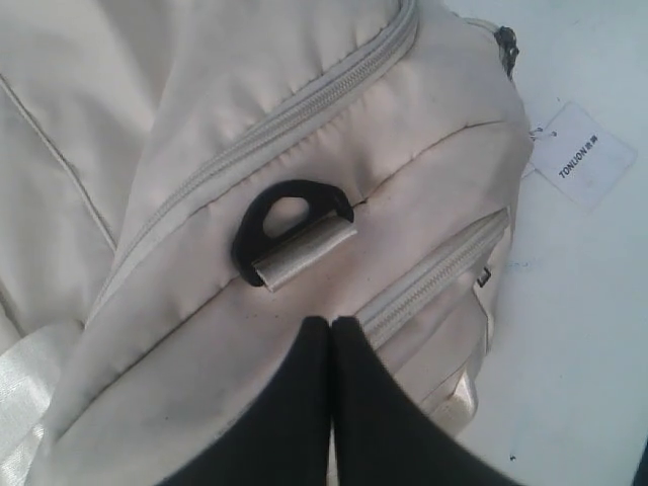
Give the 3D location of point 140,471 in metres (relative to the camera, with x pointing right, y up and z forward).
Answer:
(-0.056, -0.076, 0.154)

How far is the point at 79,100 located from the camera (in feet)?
0.933

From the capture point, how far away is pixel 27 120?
28.2 centimetres

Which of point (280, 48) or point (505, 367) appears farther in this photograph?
point (505, 367)

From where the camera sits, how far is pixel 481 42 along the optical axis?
208 millimetres

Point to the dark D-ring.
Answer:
[289, 227]

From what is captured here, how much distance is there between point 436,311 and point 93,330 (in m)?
0.118

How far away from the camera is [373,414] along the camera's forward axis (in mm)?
76

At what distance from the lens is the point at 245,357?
165 millimetres

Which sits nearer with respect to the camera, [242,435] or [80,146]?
[242,435]

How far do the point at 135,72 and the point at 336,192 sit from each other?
174 millimetres

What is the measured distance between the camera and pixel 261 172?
0.172 metres

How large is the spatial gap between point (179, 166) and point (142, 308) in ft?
0.167

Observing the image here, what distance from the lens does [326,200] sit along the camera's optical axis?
17.8cm

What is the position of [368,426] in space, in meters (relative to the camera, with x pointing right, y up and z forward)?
(0.007, -0.030, 0.072)

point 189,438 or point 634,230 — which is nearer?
point 189,438

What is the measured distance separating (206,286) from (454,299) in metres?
0.089

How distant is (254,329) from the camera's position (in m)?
0.169
